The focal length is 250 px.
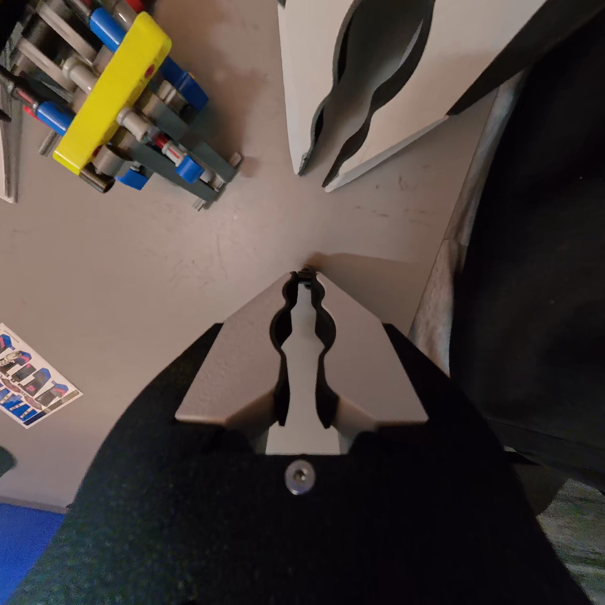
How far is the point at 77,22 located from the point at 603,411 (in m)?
0.292

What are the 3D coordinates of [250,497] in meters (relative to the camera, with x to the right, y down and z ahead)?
(-0.010, 0.036, 0.047)

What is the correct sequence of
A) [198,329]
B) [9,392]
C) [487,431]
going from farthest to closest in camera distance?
[9,392] → [198,329] → [487,431]

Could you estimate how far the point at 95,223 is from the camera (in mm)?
160

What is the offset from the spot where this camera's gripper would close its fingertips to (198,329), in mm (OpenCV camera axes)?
(-76, 34, 33)

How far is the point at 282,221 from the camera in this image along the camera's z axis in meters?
0.153

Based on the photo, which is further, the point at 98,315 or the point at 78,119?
the point at 98,315

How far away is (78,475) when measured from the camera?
261 millimetres

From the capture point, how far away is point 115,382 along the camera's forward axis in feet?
0.689

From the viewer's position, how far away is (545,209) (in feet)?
0.456

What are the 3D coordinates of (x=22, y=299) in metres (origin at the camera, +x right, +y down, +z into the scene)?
(-0.203, -0.002, 0.184)

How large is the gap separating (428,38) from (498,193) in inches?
4.56

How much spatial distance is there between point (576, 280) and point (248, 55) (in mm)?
205

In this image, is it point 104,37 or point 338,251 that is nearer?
point 104,37

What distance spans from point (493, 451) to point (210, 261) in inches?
6.36

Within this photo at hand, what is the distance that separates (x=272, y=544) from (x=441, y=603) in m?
0.026

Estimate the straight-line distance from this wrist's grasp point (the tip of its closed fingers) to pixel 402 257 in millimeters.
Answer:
63

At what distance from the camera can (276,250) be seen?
0.526 feet

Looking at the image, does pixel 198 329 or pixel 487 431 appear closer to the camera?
pixel 487 431

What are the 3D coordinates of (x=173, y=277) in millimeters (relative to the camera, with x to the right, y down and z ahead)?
(-87, -17, 171)

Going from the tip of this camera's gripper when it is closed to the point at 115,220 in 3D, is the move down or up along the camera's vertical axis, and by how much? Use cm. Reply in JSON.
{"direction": "up", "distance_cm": 3.7}

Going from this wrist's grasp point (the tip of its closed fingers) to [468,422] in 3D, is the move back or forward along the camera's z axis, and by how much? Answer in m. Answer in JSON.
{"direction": "back", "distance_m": 0.089}

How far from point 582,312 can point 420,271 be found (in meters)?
0.084

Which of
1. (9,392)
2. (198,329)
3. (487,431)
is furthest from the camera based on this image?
(9,392)

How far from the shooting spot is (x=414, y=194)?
144mm

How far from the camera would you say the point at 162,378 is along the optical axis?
0.075 metres

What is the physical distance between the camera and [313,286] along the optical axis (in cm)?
12.3
